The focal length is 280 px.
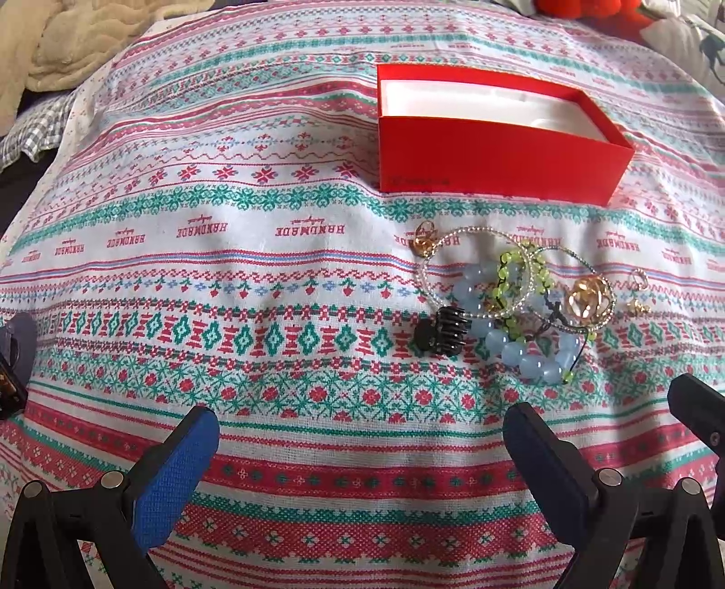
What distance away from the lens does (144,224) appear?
0.198m

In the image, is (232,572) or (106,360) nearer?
(232,572)

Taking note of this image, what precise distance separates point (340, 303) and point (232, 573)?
144 millimetres

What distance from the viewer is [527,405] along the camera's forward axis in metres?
0.098

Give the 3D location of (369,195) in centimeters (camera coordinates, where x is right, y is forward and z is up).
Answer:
(0.4, 20.8, 7.0)

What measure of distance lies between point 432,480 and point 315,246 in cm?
13.6

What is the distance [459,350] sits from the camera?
161 mm

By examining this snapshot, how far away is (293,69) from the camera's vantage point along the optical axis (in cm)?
27.5

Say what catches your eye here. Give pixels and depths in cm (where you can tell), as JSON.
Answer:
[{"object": "pale blue bead bracelet", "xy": [520, 349]}, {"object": "open red box", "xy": [493, 158], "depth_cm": 18.3}, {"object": "green bead bracelet", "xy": [512, 271]}]

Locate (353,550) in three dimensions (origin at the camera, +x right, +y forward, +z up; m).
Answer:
(-0.004, 0.109, -0.101)

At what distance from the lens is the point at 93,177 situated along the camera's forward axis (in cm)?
23.7

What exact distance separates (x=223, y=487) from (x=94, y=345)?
130mm

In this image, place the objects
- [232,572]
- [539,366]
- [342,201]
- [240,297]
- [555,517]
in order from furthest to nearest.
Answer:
[342,201] > [240,297] > [539,366] > [232,572] > [555,517]

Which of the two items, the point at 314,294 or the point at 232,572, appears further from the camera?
the point at 314,294

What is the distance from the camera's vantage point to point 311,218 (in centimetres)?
19.5

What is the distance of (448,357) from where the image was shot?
15.2 centimetres

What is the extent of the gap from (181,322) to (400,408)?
0.125 metres

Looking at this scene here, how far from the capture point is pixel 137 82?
0.365 m
